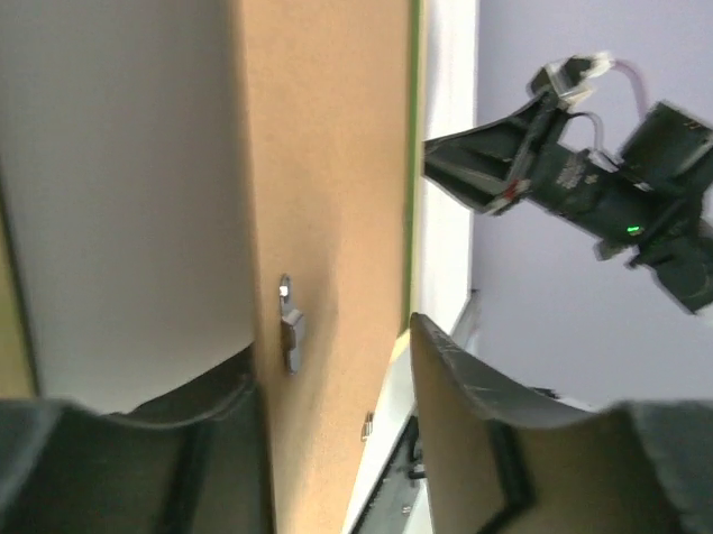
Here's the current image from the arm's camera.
What is the distance between the spot at pixel (493, 144) and the spot at pixel (491, 189), measured point to point, in centimeters? A rough figure will do. Digits only.
Answer: 4
Depth check: which is nearer the camera, the spot at pixel (529, 256) or the spot at pixel (602, 217)?
Answer: spot at pixel (602, 217)
Identify whichever of the spot at pixel (668, 456) and the spot at pixel (597, 316) lies farther from the camera.
Answer: spot at pixel (597, 316)
Tell me the distance from the viewpoint to the spot at pixel (493, 144). Use centimeters. A rough figure will do. Digits only.
Answer: 40
How far is the spot at pixel (491, 189) from me, looking through this camera, in centimeters? A rough figure will do. Digits only.
Answer: 40
